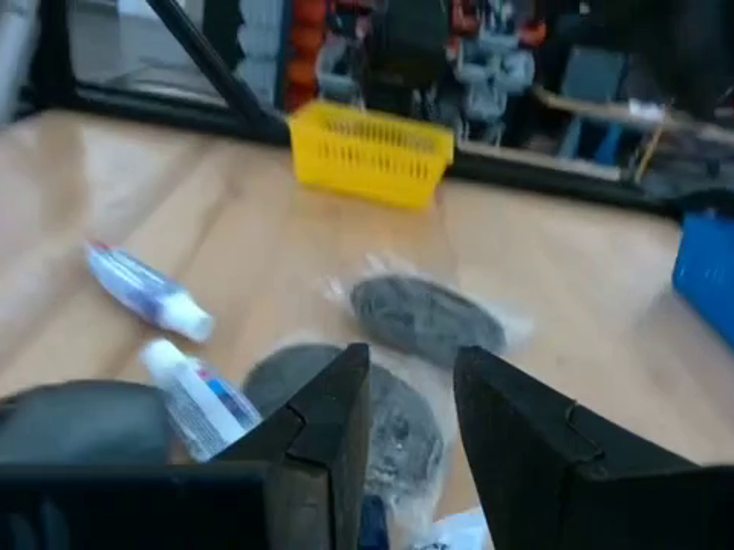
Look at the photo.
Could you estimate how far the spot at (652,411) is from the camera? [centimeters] 27.9 centimetres from the camera.
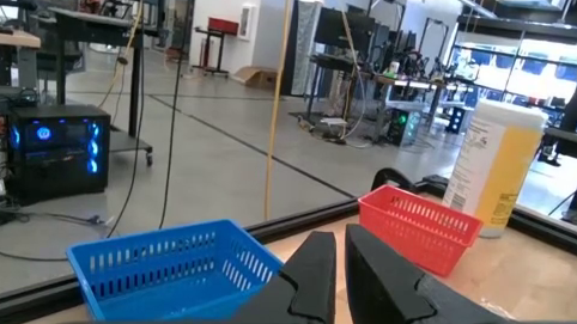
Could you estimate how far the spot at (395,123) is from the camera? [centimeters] 464.4 centimetres from the camera.
